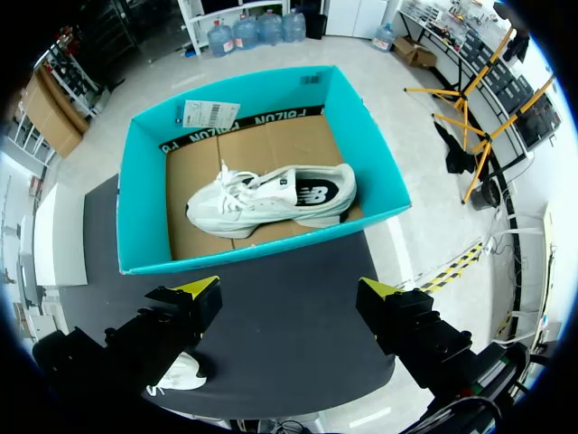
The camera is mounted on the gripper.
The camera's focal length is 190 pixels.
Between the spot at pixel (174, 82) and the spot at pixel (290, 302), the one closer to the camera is the spot at pixel (290, 302).
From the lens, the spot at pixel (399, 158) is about 126.5 cm away.
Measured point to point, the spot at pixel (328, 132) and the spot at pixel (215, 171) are 26.0 cm apart.
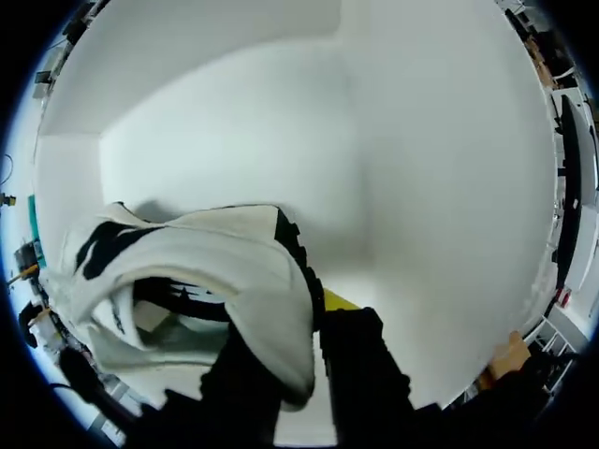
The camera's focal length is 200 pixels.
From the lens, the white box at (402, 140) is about 14.0 cm away.
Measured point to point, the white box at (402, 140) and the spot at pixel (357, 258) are 10.9 cm apart.
